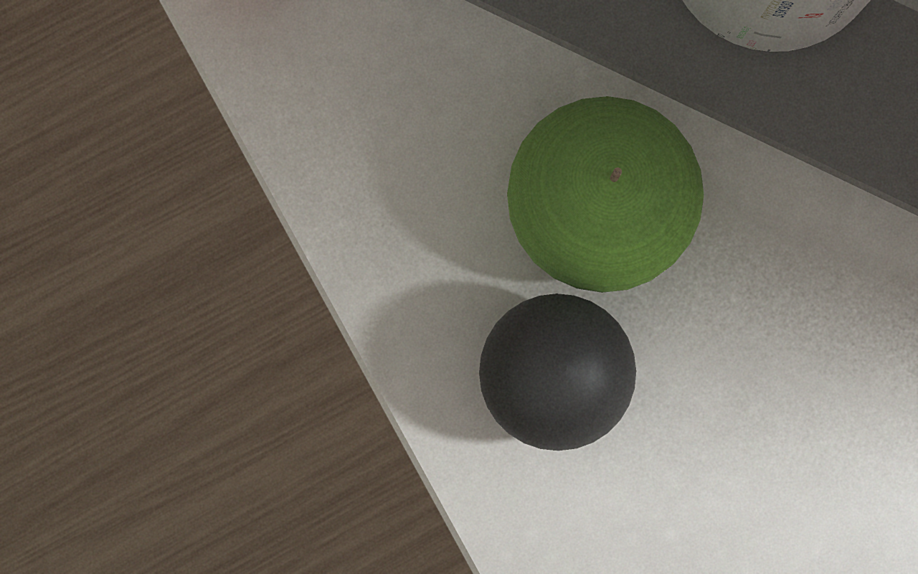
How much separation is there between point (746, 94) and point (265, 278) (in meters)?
0.81

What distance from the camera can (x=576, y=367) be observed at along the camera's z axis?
454mm

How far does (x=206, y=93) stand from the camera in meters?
1.29

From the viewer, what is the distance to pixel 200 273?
127.1 cm

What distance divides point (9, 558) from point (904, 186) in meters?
0.94

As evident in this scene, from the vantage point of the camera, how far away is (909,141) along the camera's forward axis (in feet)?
1.66

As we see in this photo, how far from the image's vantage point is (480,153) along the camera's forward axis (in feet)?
1.68

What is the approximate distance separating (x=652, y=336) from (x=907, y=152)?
0.346 ft

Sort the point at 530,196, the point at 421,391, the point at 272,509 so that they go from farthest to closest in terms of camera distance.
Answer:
the point at 272,509 > the point at 421,391 > the point at 530,196

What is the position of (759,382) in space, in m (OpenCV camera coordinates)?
(0.101, 0.032, 0.503)

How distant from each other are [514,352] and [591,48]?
115mm

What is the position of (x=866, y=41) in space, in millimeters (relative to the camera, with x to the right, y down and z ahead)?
(138, -83, 508)

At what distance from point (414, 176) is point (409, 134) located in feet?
0.05

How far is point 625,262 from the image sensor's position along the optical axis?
18.11 inches

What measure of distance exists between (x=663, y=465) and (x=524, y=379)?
7.2 centimetres

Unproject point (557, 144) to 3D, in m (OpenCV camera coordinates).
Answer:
(0.030, -0.044, 0.459)

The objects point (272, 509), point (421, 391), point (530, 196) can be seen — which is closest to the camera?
point (530, 196)

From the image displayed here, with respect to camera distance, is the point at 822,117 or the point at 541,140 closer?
the point at 541,140

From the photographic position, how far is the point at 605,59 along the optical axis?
0.51m

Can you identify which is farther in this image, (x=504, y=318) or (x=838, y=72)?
(x=838, y=72)

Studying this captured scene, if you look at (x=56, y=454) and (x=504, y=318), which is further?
(x=56, y=454)

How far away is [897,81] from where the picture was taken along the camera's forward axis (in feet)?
1.66

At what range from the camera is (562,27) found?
509 mm
